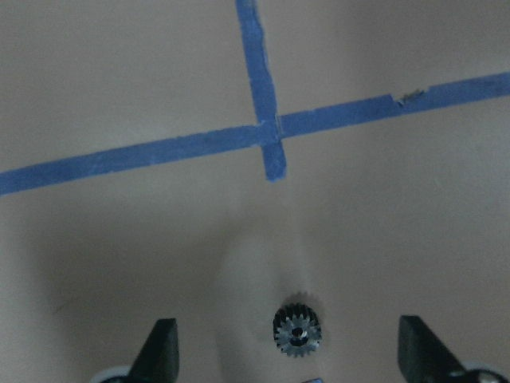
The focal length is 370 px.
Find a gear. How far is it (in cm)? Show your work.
Location: (296, 327)
Edges: (288, 305), (304, 353)
Size in the image = sqrt((304 - 288)^2 + (353 - 305)^2) = 51 px
Real size ≈ 2.3 cm
Distance = focal length * real size / size in the image = 370 * 2.3 / 51 = 16.7 cm
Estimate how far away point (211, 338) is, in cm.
17.8
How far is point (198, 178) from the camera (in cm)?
16.4
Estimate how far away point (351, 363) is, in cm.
18.3
